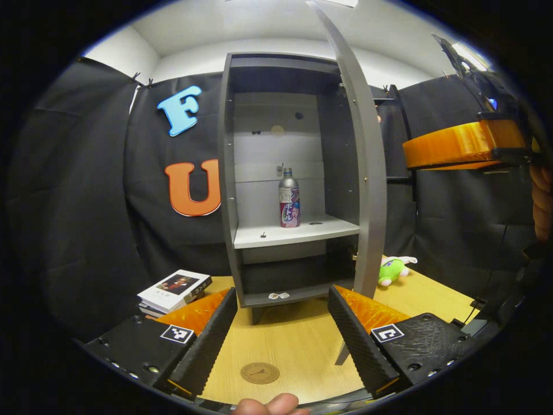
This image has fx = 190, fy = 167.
**Question:** Compare the depth of pixel (216, 105) and the shelf at pixel (288, 235); which is closer to the camera?
**Answer:** the shelf at pixel (288, 235)

**Question:** Depth reading at pixel (326, 109)?
**Answer:** 574 mm

**Question:** Depth estimate for pixel (196, 252), please.
**Answer:** 799 mm

**Question:** How far into the scene is pixel (419, 240), counting from the camera?
**Answer:** 854 mm

**Question:** From the camera's viewpoint, is pixel (385, 85) closer in than pixel (272, 210)?
**Answer:** no

**Question:** Less than 2000 mm between the lens and pixel (136, 272)?
**Answer:** yes

**Question:** how far the shelf at pixel (288, 235) from pixel (326, 109)
**Answer:** 528 mm

**Question:** Between pixel (272, 210) and pixel (216, 105), what's the distance?
**Answer:** 702 mm

